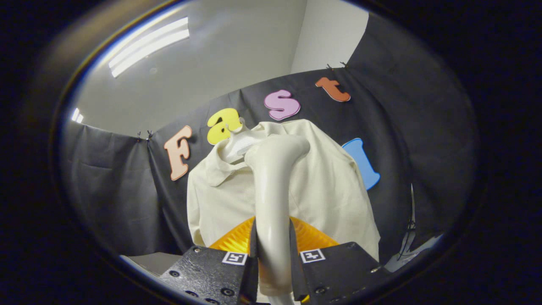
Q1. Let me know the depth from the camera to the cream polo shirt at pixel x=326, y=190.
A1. 27.9 centimetres

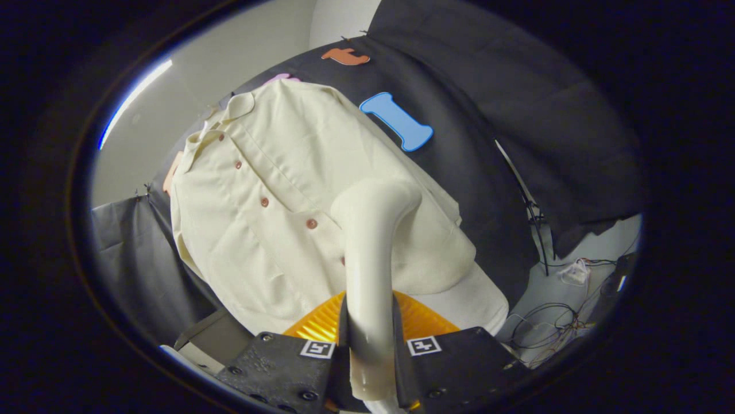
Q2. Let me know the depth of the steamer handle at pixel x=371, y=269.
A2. 12.1 centimetres

